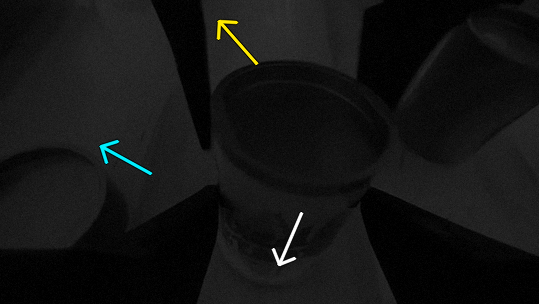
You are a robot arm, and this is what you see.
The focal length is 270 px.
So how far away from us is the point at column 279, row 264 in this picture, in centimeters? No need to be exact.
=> 11
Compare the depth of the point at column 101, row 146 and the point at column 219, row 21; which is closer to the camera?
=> point at column 101, row 146
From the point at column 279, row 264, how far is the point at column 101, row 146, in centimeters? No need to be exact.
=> 14
